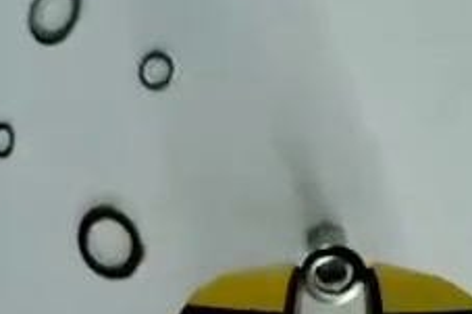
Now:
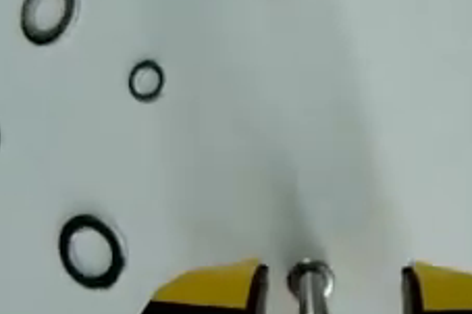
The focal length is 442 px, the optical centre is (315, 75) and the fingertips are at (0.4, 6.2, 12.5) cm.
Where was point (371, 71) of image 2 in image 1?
[370, 51]
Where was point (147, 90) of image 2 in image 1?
[157, 80]
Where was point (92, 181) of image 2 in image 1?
[107, 174]
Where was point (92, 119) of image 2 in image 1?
[104, 113]
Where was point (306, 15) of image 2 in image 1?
[306, 0]
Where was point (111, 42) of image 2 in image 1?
[118, 36]
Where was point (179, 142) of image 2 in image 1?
[188, 129]
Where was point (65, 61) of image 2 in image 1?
[74, 58]
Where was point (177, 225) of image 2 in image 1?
[191, 214]
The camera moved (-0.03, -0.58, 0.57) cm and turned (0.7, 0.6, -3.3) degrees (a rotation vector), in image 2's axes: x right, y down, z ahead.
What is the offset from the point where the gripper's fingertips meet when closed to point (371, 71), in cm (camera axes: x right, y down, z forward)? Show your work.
Match in image 1: (370, 51)
Lens distortion: too large to triangulate
Depth by eye ≈ 19.0 cm
Right of the camera = (x − centre x) × depth ÷ focal length = (371 − 315) × 19.0 ÷ 442 = 2.4 cm
Down from the camera = (y − centre y) × depth ÷ focal length = (71 − 75) × 19.0 ÷ 442 = -0.2 cm
Offset = (right, down, depth) − fingertips = (2.4, -0.2, 19.0) − (0.4, 6.2, 12.5) = (2.0, -6.4, 6.5) cm
Would the fingertips close on that exact spot? no
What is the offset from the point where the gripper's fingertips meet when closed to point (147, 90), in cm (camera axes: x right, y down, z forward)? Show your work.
Match in image 1: (157, 80)
Lens distortion: small
Corrected for the turn = (157, 80) rotated by (-0.7, -0.6, 3.3) degrees = (152, 76)
Disparity in y = 76 − 90 = -14 px
Pixels from centre = 76 − 75 = 1 px
Depth = (focal length × move down − pixels from centre × move ahead) ÷ disparity = (442 × (-0.58) − 1 × 0.57) ÷ (-14) = (-256.36 − 0.57) ÷ (-14) = -256.93 ÷ (-14) = 18.4 cm
Right of the camera ≈ -7.4 cm
Down from the camera ≈ 0.7 cm
Offset = (right, down, depth) − fingertips = (-7.4, 0.7, 18.4) − (0.4, 6.2, 12.5) = (-7.8, -5.5, 5.9) cm
Would the fingertips close on that exact spot? no
